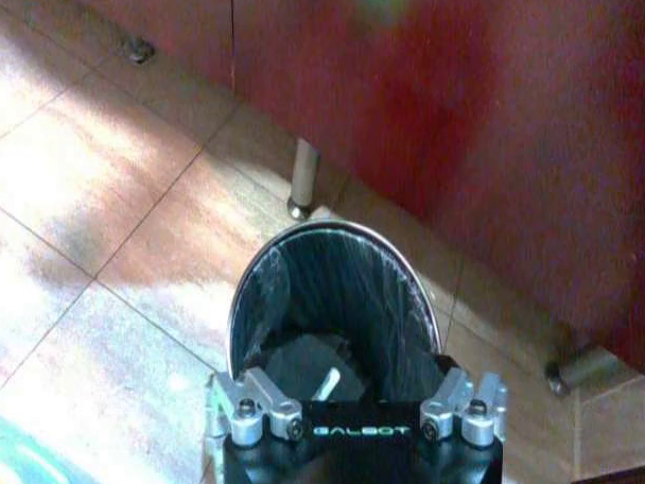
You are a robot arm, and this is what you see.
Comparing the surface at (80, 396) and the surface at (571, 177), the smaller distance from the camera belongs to the surface at (571, 177).
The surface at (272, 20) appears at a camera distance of 19.0 inches.
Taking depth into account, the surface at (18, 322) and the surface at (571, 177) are 31.9 inches apart.
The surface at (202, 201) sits 28.7 inches from the camera.
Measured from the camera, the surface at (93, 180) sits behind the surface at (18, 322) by 5.3 inches.
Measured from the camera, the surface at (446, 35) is 15.1 inches away.
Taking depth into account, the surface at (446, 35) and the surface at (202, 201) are 20.9 inches apart.
